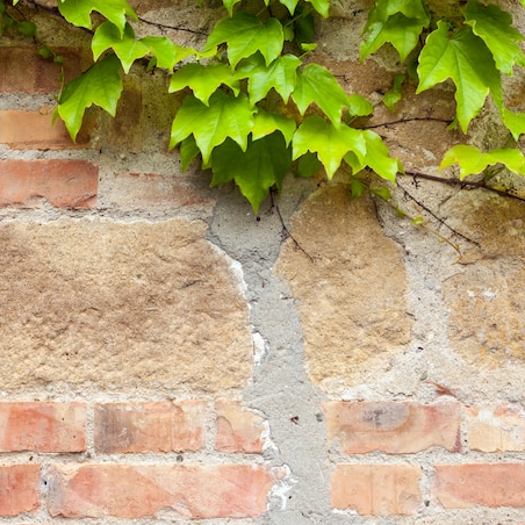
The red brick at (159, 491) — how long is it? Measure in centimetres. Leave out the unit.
23.4
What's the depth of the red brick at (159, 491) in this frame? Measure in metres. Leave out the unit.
1.294
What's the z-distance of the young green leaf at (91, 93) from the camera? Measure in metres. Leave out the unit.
1.294
